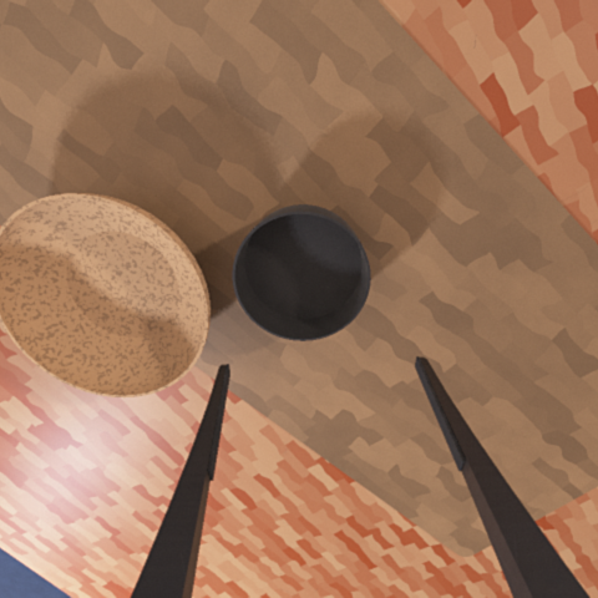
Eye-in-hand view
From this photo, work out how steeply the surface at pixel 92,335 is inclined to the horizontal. 29 degrees.
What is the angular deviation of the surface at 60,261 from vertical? 63 degrees.
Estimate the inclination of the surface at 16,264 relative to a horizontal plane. 56 degrees.
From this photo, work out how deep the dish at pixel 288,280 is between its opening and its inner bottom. 23 millimeters.
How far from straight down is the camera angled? 24 degrees.
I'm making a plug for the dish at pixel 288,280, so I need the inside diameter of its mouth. 69 millimeters.
